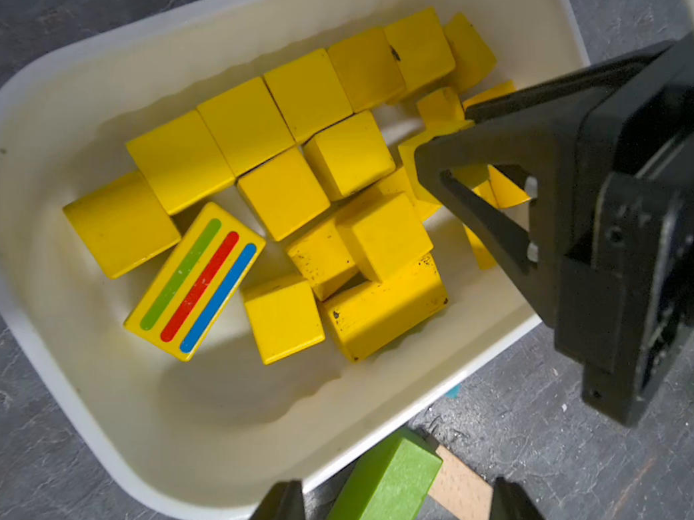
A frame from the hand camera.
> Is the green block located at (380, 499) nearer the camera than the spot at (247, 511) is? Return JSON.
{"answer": false}
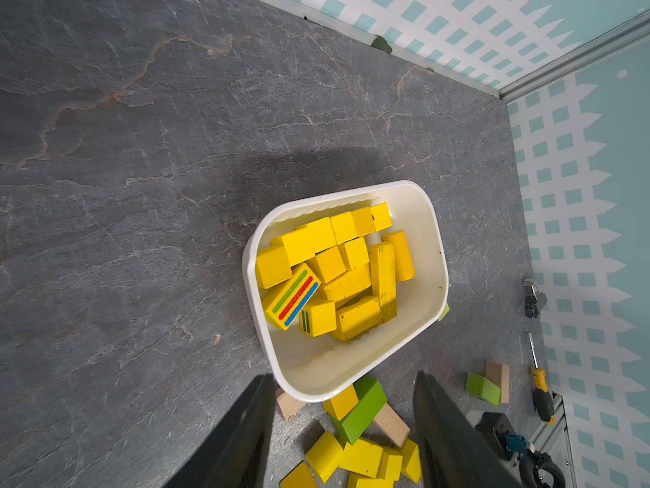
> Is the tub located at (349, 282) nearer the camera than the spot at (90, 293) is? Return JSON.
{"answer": false}
